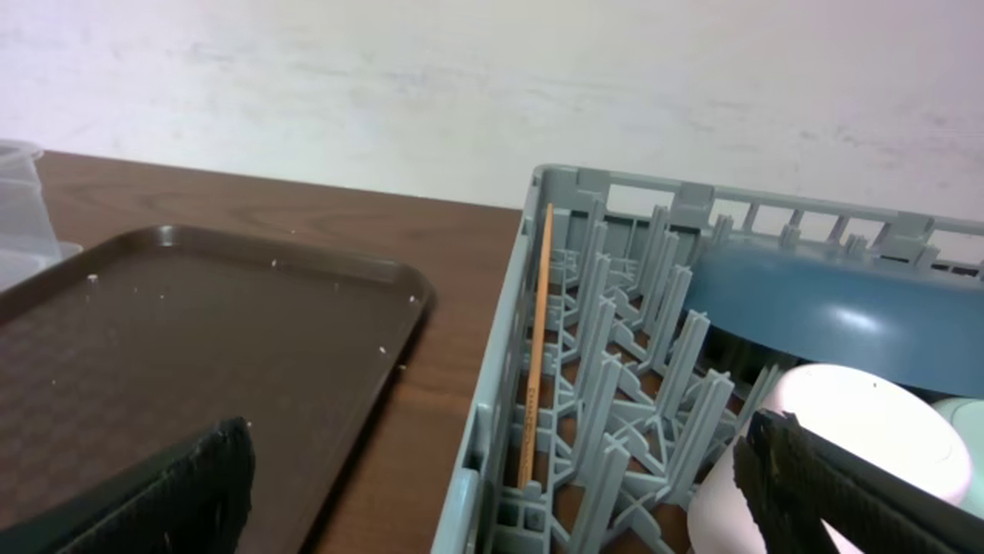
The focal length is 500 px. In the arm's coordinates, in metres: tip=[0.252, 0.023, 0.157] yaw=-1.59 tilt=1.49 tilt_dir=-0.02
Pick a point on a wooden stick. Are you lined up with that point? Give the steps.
Wooden stick: at (528, 451)
Spot straight below the gripper: below the picture
Gap right in the picture ≈ 0.030 m
Gap up in the picture ≈ 0.133 m
Picture right, in the arm's axes = (cos(yaw), sin(yaw)) = (cos(-1.59), sin(-1.59)) = (-0.019, -1.000)
Picture up, in the arm's axes = (-sin(yaw), cos(yaw)) = (1.000, -0.019)
Move = gap right × picture right + gap up × picture up = 0.030 × (-0.019, -1.000) + 0.133 × (1.000, -0.019) = (0.132, -0.033) m
Target = tip + move = (0.252, 0.023) + (0.132, -0.033) = (0.384, -0.010) m
Distance to move = √(0.132² + (-0.033)²) = 0.136 m
Lined up (within 0.02 m)? 0.136 ≥ 0.02, so no
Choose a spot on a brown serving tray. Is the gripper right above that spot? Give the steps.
Brown serving tray: at (192, 325)
Spot straight below the gripper: below the picture
Gap right in the picture ≈ -0.216 m
Gap up in the picture ≈ 0.241 m
Picture right, in the arm's axes = (cos(yaw), sin(yaw)) = (cos(-1.59), sin(-1.59)) = (-0.019, -1.000)
Picture up, in the arm's axes = (-sin(yaw), cos(yaw)) = (1.000, -0.019)
Move = gap right × picture right + gap up × picture up = -0.216 × (-0.019, -1.000) + 0.241 × (1.000, -0.019) = (0.245, 0.211) m
Target = tip + move = (0.252, 0.023) + (0.245, 0.211) = (0.497, 0.234) m
Distance to move = √(0.245² + 0.211²) = 0.323 m
Lined up (within 0.02 m)? 0.323 ≥ 0.02, so no
